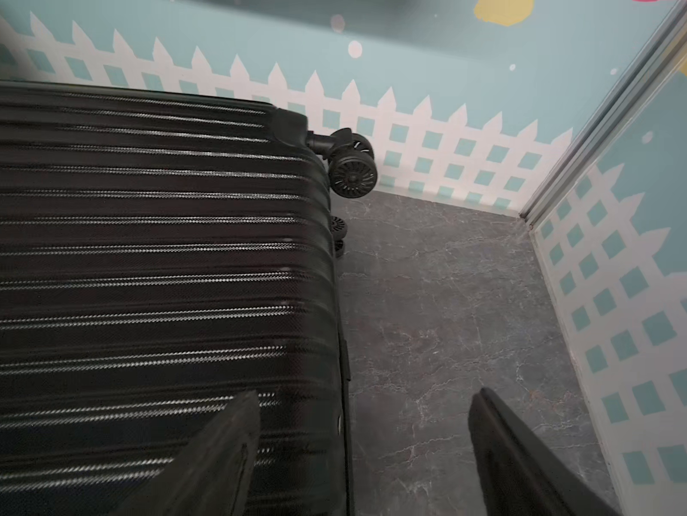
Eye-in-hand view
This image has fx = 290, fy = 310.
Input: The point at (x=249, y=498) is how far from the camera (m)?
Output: 0.122 m
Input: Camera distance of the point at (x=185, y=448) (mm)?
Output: 73 mm
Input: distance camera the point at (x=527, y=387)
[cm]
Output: 36.3 cm
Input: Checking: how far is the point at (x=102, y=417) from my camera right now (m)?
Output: 0.136 m
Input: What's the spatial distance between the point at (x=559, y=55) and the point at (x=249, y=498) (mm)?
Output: 552 mm
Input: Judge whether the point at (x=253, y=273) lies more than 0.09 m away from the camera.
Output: yep
